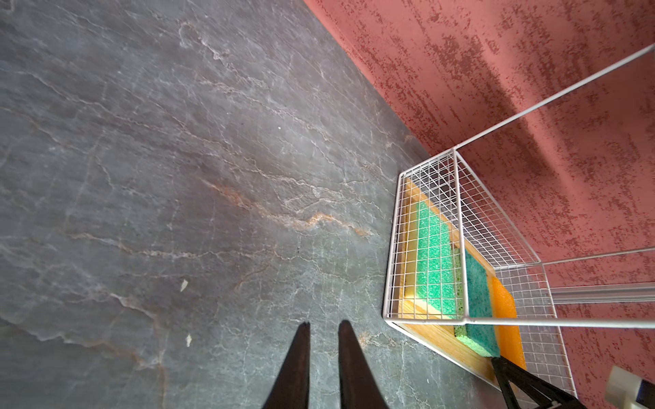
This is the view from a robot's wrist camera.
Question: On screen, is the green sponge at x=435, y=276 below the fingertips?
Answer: No

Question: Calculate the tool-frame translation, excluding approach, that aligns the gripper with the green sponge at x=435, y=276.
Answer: 126 mm right, 96 mm down

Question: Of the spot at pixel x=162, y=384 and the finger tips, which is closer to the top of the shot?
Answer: The finger tips

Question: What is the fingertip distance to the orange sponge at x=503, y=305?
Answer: Roughly 409 mm

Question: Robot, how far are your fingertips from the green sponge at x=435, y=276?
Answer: Roughly 207 mm

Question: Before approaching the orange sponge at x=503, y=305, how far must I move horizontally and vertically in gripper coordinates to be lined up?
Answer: 288 mm right, 215 mm down

